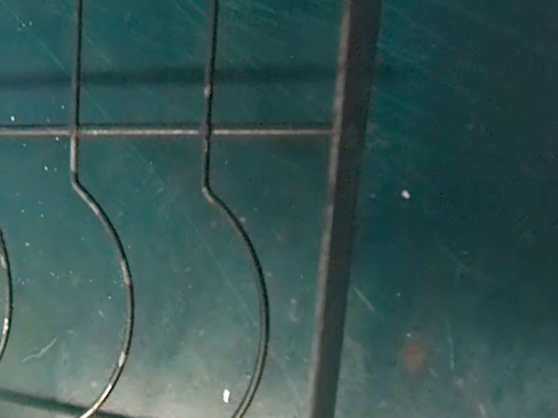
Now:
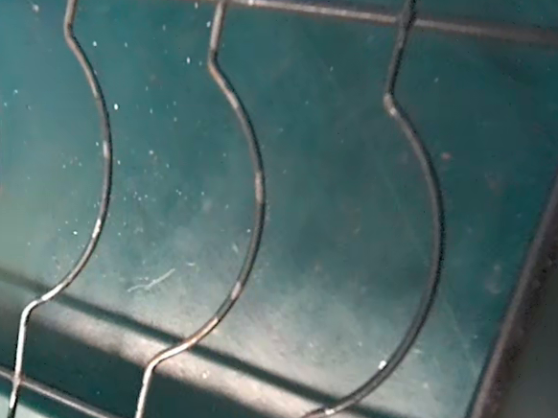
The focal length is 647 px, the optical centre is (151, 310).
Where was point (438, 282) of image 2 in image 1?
[268, 322]
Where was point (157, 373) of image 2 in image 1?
out of view
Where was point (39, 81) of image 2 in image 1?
out of view
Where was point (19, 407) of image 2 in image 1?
out of view
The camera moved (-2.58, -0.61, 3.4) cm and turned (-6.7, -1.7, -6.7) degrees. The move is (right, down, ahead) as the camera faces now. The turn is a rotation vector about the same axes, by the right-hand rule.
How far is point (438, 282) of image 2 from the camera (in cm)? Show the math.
Same point in image 1: (268, 322)
Lens distortion: small
With the camera's turn undone = (268, 322) rotated by (6.7, 1.7, 6.7) degrees = (291, 261)
Shift in x = 291 - 438 = -147 px
Pixels from centre = 291 - 151 = 140 px
Depth = (focal length * move right - pixels from centre * move ahead) / shift = (647 * (-2.58) - 140 * 3.4) / (-147) = (-1669.26 - 476) / (-147) = -2145.26 / (-147) = 14.6 cm
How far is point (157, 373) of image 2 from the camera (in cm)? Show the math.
Same point in image 1: out of view, so can't triangulate
Estimated depth: about 17.5 cm
